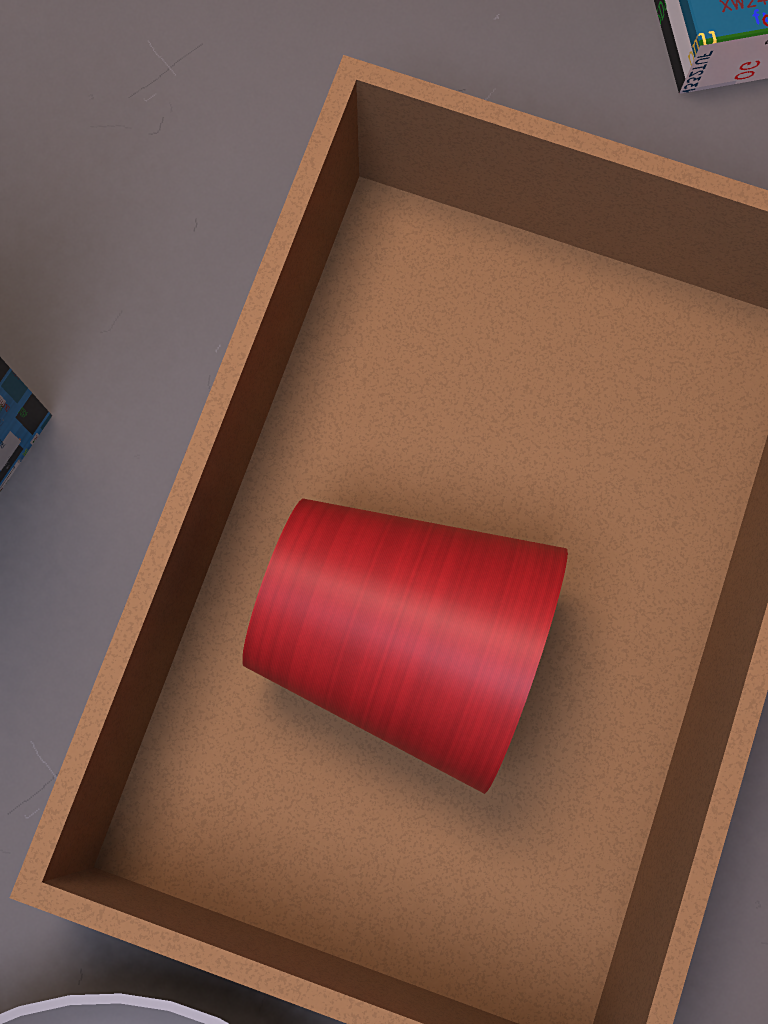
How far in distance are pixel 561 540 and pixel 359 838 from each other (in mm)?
133

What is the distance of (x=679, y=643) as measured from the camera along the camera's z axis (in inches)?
18.62

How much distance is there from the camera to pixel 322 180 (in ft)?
1.45

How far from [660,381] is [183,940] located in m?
0.27

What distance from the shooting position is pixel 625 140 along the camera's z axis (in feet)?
1.70

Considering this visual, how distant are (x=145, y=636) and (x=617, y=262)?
0.785 feet

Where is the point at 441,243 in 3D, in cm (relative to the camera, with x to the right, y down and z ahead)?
(2.3, -10.7, 50.6)

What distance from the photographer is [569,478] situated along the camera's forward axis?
1.595 ft

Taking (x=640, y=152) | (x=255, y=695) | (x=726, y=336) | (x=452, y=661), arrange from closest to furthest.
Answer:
(x=452, y=661) < (x=640, y=152) < (x=255, y=695) < (x=726, y=336)

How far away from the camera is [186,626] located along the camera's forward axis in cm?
47.4

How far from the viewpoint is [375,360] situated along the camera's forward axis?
0.50 m

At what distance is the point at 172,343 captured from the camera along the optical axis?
50.0 centimetres

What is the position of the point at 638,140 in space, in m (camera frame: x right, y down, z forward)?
(0.104, -0.152, 0.519)

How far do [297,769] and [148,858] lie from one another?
0.06 meters

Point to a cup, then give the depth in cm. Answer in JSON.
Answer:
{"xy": [407, 629], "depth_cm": 39.3}

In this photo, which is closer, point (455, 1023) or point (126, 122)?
point (455, 1023)

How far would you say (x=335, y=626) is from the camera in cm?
39.8
